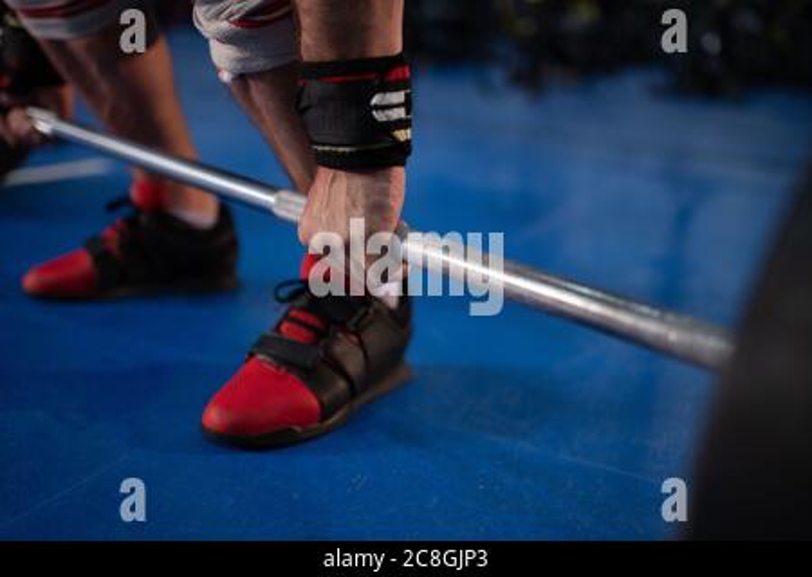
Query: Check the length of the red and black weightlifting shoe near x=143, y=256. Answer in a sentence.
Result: The object referred to as the red and black weightlifting shoe near x=143, y=256 is roughly 27 cm long.
